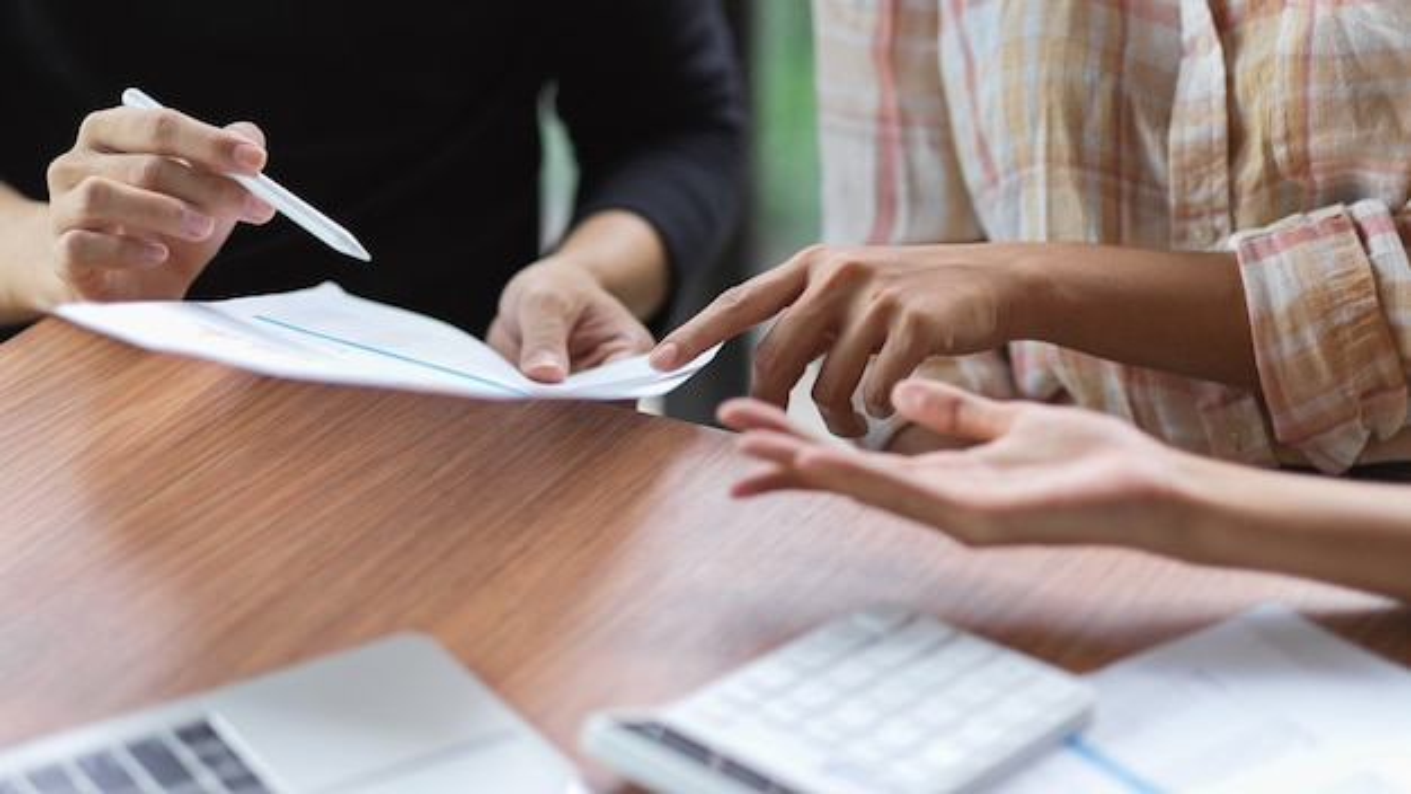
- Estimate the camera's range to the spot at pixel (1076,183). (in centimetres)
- 132.3 cm.
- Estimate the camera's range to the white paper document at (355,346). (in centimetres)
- 117.3 cm.
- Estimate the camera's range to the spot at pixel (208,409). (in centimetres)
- 114.0 cm.
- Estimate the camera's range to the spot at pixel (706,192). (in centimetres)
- 157.0 cm.
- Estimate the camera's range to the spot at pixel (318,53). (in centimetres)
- 147.8 cm.
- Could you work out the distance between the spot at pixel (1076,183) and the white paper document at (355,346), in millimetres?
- 368 mm.
